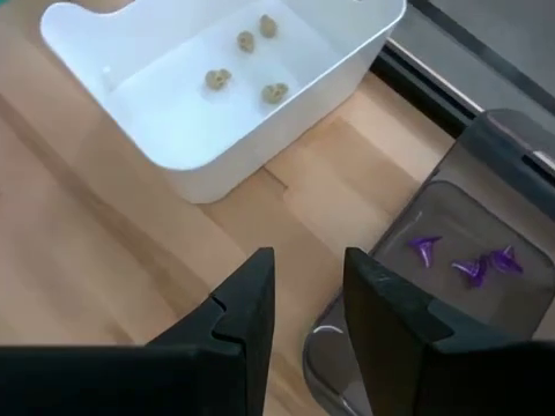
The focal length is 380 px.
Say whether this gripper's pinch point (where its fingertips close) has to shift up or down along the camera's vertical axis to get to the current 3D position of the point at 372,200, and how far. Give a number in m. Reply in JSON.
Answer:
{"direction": "up", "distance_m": 0.023}

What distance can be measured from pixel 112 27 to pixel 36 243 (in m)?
0.15

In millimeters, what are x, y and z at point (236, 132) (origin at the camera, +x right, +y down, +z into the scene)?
(-31, -57, 282)

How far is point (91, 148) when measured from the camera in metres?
0.27

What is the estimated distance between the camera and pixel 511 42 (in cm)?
145.8

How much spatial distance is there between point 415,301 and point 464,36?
5.585 ft

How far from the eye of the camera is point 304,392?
0.762 ft

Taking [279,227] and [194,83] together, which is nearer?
[279,227]

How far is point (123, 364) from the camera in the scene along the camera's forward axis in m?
0.03

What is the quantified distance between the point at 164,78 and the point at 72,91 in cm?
7.1

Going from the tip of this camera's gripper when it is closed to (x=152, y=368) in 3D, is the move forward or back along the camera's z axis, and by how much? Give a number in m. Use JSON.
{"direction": "back", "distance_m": 0.076}

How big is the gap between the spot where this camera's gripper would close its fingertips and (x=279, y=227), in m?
0.16

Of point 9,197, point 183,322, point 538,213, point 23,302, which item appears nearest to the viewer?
point 183,322

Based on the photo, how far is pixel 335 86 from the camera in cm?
24.9

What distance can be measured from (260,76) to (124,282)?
184 mm

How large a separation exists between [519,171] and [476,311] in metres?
0.10

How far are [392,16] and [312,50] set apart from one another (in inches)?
3.25

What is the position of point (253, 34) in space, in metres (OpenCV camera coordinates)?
(-0.020, -0.146, 0.312)

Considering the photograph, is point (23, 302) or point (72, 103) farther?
point (72, 103)

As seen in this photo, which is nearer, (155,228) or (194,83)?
(155,228)

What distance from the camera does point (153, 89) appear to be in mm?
290

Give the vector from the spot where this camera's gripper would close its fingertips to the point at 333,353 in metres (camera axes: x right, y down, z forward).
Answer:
(0.024, 0.075, 0.132)

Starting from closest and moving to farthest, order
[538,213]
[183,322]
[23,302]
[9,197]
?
[183,322] → [23,302] → [9,197] → [538,213]

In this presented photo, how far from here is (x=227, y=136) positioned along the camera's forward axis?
0.922 ft

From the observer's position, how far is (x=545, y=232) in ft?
0.90

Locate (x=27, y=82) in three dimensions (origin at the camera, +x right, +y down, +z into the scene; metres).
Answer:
(-0.193, -0.097, 0.288)

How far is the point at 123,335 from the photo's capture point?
0.772 ft
